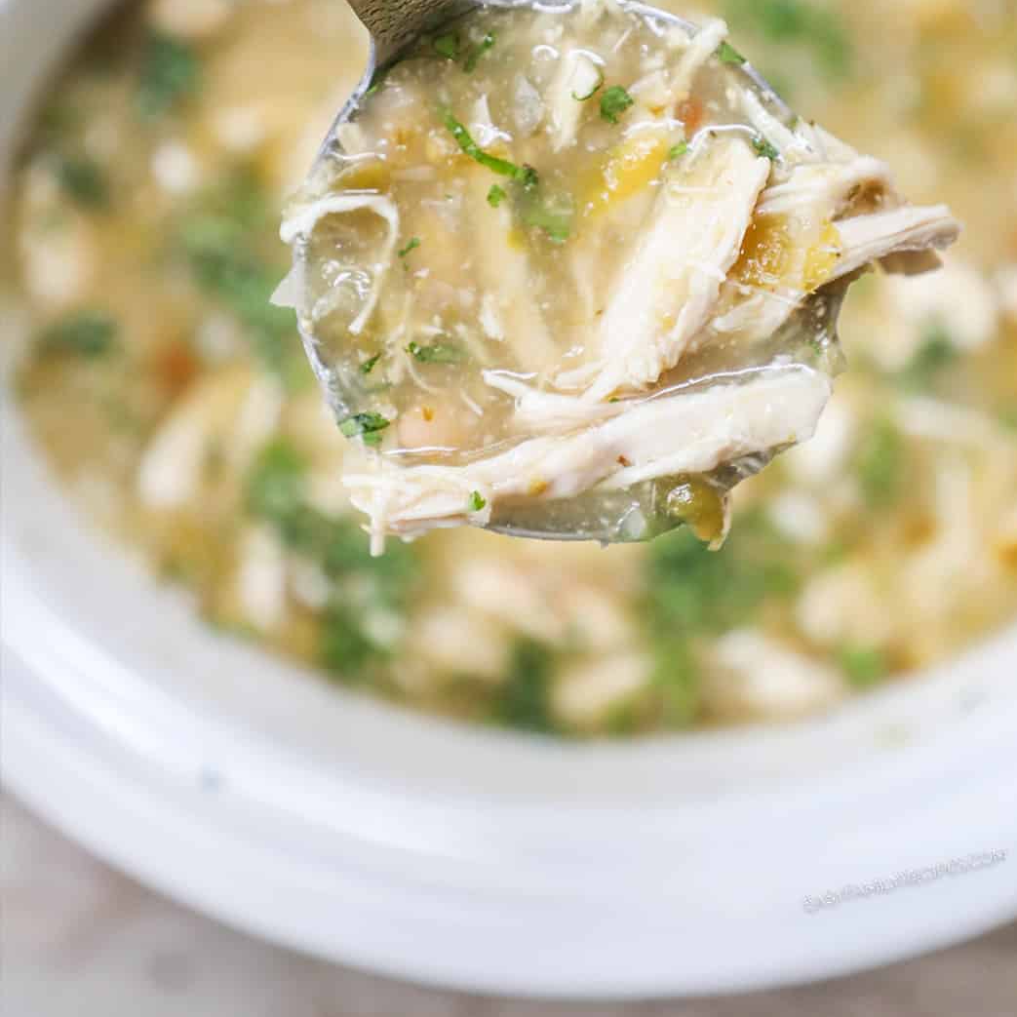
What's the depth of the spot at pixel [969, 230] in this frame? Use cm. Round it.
48 cm.

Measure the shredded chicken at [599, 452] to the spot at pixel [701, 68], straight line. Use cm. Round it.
6 cm.

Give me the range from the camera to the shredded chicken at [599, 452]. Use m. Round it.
0.35 m.

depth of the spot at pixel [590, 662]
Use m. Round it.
0.48 m.

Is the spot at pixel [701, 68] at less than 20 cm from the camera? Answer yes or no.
No.

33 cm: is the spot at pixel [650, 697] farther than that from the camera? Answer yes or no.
Yes.

